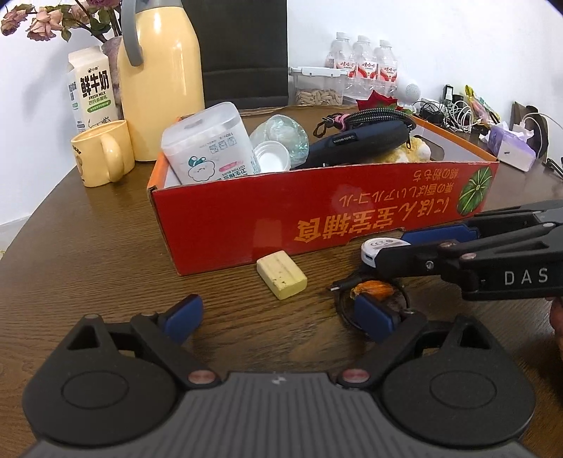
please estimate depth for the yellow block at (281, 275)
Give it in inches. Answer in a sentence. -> The camera is separated from the yellow block at (281, 275) by 6.6 in.
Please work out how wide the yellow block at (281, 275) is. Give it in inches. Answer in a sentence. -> A gripper closing on the yellow block at (281, 275) needs an opening of about 0.9 in.
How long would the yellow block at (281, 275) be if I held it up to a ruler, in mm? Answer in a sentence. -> A ruler laid along the yellow block at (281, 275) would read about 33 mm.
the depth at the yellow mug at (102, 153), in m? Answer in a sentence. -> Relative to the camera, the yellow mug at (102, 153) sits at a depth of 0.291 m.
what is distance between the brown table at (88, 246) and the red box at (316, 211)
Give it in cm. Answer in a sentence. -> The actual distance between the brown table at (88, 246) and the red box at (316, 211) is close to 22.0 cm.
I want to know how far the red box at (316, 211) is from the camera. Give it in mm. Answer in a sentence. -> From the viewpoint of this photo, the red box at (316, 211) is 175 mm away.
